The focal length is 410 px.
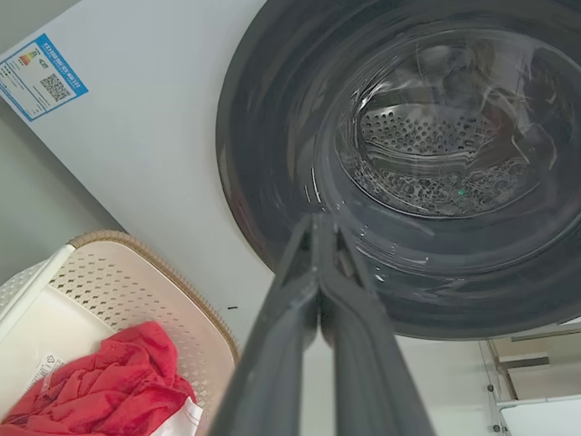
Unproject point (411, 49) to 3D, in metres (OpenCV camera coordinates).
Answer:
(0.109, -0.152, 0.359)

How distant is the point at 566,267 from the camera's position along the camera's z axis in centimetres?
44.9

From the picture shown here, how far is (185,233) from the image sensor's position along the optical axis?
558 millimetres

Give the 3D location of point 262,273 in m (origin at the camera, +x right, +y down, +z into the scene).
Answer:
(-0.037, 0.079, 0.577)

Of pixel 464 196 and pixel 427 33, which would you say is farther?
pixel 464 196

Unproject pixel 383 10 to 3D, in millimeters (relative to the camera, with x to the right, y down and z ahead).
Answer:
(76, -169, 325)

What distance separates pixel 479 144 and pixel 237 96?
0.269 meters

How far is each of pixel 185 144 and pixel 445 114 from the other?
28.7 cm

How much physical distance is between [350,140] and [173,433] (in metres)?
0.392

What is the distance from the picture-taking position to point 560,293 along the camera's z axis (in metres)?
0.465

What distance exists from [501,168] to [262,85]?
0.287 m

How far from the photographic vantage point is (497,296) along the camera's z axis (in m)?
0.500

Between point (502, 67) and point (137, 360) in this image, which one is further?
point (137, 360)

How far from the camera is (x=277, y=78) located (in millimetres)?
370

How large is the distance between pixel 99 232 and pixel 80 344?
171mm

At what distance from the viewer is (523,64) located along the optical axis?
1.146 feet

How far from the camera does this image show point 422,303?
0.534 m

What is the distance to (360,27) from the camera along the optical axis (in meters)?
0.338

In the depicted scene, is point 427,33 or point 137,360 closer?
point 427,33

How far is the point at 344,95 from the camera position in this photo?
15.70 inches

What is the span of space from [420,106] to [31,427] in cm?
51.9
